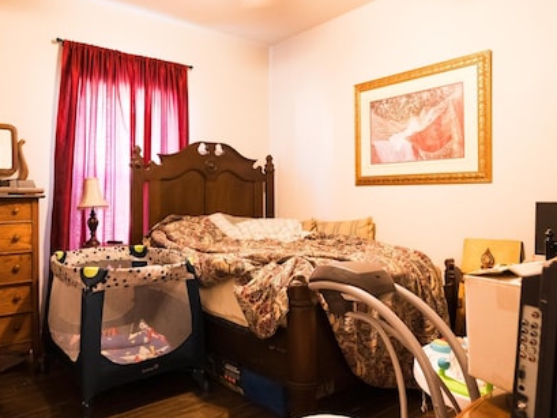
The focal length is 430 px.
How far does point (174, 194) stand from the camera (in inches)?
143

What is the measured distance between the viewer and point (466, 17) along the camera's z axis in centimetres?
312

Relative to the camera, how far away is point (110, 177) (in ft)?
11.3

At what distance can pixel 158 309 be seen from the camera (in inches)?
103

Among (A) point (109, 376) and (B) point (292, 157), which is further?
(B) point (292, 157)

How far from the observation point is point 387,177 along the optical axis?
3.61 metres

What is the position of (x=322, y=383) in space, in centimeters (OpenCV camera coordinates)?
(20, 83, 207)

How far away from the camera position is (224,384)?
2540 mm

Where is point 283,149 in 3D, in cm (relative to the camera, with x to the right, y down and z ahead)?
(5, -63, 449)

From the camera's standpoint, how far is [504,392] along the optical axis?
2.91 feet

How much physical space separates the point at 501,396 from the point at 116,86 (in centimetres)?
343

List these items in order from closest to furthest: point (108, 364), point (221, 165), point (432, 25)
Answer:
point (108, 364) < point (432, 25) < point (221, 165)

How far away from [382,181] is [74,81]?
8.53 feet

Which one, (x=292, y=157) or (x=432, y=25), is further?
(x=292, y=157)

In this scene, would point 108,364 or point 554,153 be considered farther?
point 554,153

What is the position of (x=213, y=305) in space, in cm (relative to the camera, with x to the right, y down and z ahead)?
(-39, 57, 250)

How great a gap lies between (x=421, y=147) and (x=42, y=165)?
2915mm

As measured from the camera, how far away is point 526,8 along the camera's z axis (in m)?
2.83

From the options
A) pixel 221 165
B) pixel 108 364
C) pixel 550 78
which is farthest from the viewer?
pixel 221 165

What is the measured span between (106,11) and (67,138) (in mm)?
1156

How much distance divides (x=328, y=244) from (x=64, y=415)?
1943mm

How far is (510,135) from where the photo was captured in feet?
9.64

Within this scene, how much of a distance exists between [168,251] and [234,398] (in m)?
0.97
